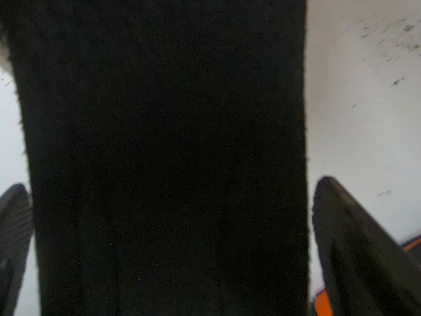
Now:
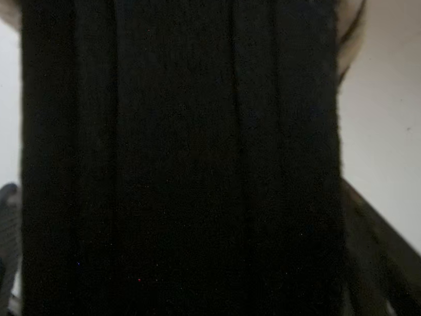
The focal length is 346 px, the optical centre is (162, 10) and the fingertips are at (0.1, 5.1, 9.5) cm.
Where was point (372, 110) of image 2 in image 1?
[324, 93]
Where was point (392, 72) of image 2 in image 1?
[336, 57]
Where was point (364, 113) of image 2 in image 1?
[317, 96]
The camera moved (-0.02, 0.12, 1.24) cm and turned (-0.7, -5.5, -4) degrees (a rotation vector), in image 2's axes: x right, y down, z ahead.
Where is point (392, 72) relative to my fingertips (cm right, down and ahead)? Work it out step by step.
Match in image 1: (336, 57)
Lens distortion: small
Corrected for the turn = (336, 57) rotated by (0.7, 5.5, 4) degrees = (376, 69)
Parallax in x = 376 - 392 = -16 px
Pixels from centre = 376 - 162 = 214 px
Depth = (focal length * move right - pixels from centre * move ahead) / parallax = (346 * (-0.02) - 214 * 1.24) / (-16) = (-6.92 - 265.36) / (-16) = -272.28 / (-16) = 17.0 cm
Right of the camera = (x - centre x) * depth / focal length = (392 - 162) * 17.0 / 346 = 11.3 cm
Down from the camera = (y - centre y) * depth / focal length = (72 - 10) * 17.0 / 346 = 3.0 cm
Offset = (right, down, depth) - fingertips = (11.3, 3.0, 17.0) - (0.1, 5.1, 9.5) = (11.2, -2.1, 7.5) cm
Would the fingertips close on that exact spot? no
